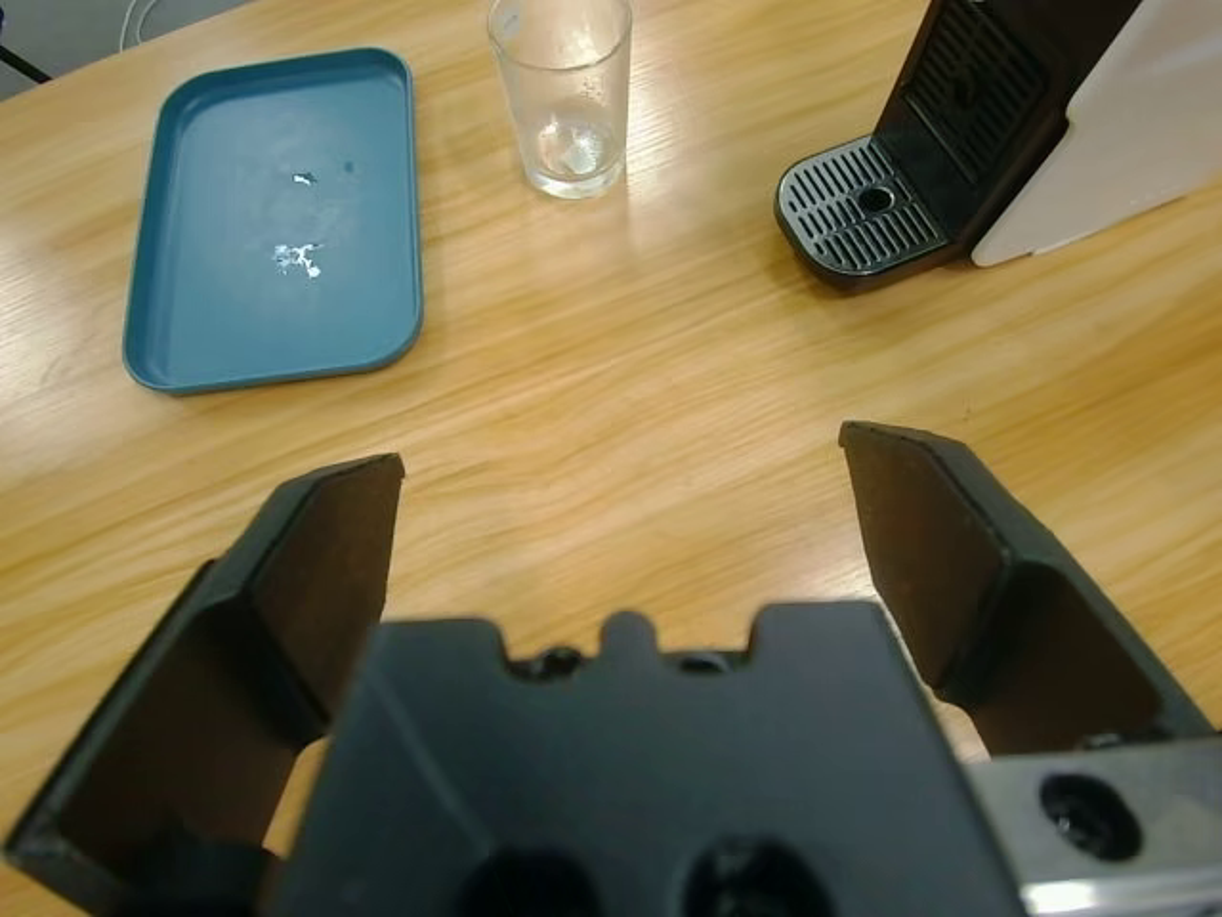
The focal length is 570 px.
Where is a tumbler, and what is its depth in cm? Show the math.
Position in the image: (558, 92)
Edges: (508, 100), (627, 100)
Size in the image = 627 - 508 = 119 px
Actual size ≈ 6.3 cm
Distance from the camera = focal length * actual size / size in the image = 570 * 6.3 / 119 = 30.2 cm
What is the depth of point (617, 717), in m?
0.049
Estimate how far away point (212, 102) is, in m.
0.374
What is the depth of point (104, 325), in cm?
33.1
